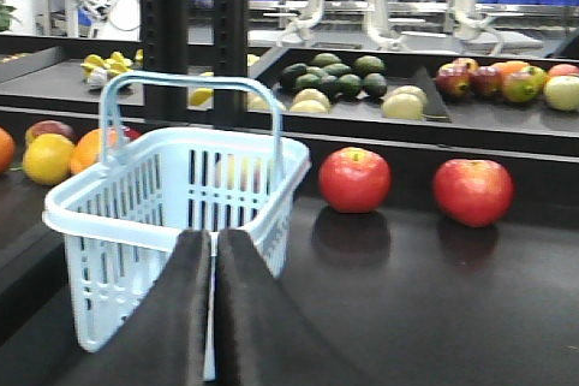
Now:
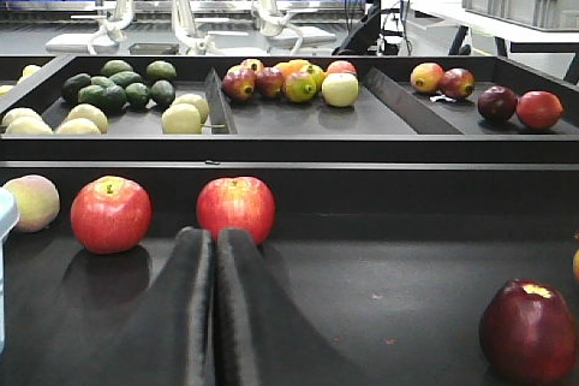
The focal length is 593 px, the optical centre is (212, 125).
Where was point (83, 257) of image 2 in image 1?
[328, 213]
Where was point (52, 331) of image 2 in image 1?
[316, 262]
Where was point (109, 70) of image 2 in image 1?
[320, 62]
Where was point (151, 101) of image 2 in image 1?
[363, 92]
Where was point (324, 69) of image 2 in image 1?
[546, 71]
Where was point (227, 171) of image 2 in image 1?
[460, 154]
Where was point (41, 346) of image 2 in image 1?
[310, 272]
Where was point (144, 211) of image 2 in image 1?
[386, 179]
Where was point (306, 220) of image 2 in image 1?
[538, 209]
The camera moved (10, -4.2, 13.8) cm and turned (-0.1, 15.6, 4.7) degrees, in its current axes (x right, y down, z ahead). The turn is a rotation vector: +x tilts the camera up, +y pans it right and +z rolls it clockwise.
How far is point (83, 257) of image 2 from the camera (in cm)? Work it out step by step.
Same point in image 1: (328, 213)
Lens distortion: small
Without the rotation = (328, 213) rotated by (0.1, -15.6, -4.7) degrees = (172, 207)
Shift in x = 172 − 83 = 89 px
Pixels from centre = 172 − 212 = -40 px
Depth = (focal length × move right − pixels from centre × move ahead) / shift = (593 × 10 − (-40) × 13.8) / 89 = (5930 − (-552)) / 89 = 6482 / 89 = 72.8 cm
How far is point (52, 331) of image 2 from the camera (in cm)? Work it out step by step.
Same point in image 1: (316, 262)
Lens distortion: small
Without the rotation = (316, 262) rotated by (0.1, -15.6, -4.7) degrees = (164, 257)
Shift in x = 164 − 52 = 112 px
Pixels from centre = 164 − 212 = -48 px
Depth = (focal length × move right − pixels from centre × move ahead) / shift = (593 × 10 − (-48) × 13.8) / 112 = (5930 − (-662.4)) / 112 = 6592.4 / 112 = 58.9 cm
